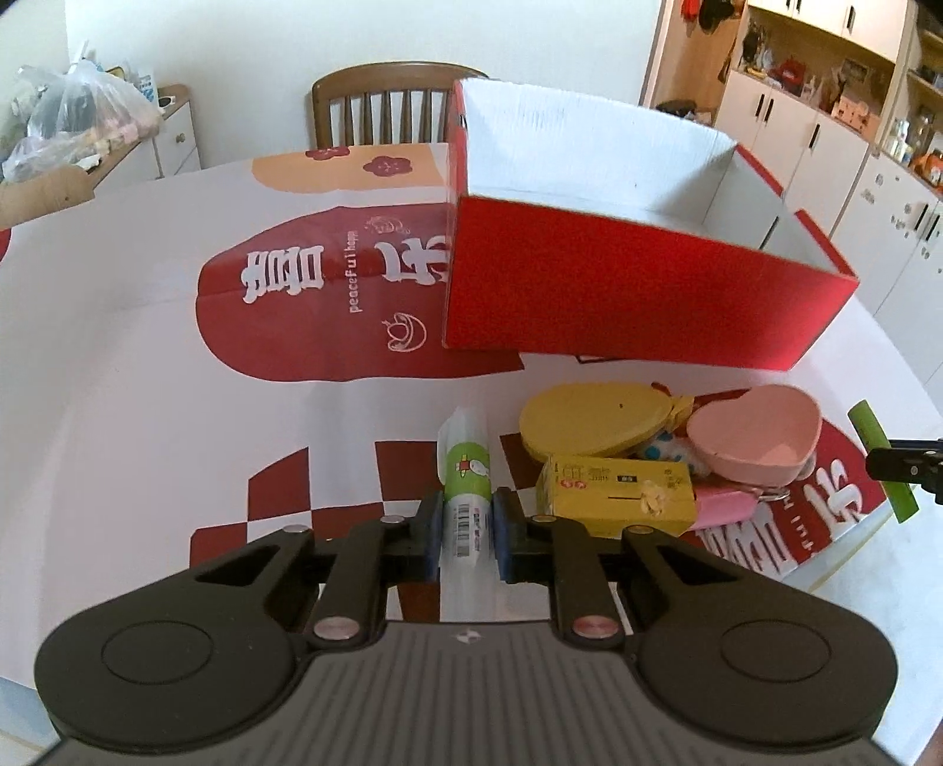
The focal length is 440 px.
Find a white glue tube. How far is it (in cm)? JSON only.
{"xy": [466, 562], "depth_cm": 12.8}
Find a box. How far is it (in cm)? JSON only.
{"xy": [607, 227], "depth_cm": 18.5}
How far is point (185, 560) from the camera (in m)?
0.16
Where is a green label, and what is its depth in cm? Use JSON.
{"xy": [466, 461], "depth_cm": 15.6}
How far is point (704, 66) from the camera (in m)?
2.03
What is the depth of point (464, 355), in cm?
26.1
